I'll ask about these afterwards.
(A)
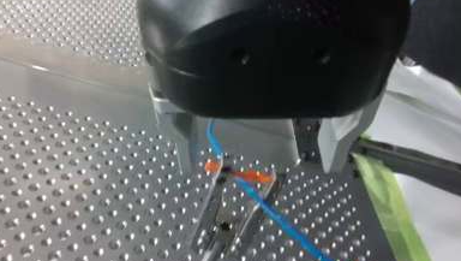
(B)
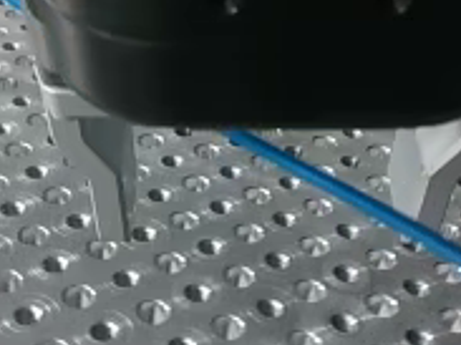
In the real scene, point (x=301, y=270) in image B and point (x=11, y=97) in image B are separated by 5.1 in, point to point.
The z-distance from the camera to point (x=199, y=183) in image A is 15.1 in.
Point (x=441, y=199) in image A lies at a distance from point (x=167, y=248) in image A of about 15.5 in.
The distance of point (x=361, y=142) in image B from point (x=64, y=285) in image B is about 5.0 in.
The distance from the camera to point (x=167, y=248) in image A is 12.2 in.
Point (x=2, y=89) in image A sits 15.8 in from the camera.
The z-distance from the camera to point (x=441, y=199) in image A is 19.7 in.
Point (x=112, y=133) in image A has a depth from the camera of 15.8 in.
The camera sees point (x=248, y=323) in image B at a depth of 7.9 in.
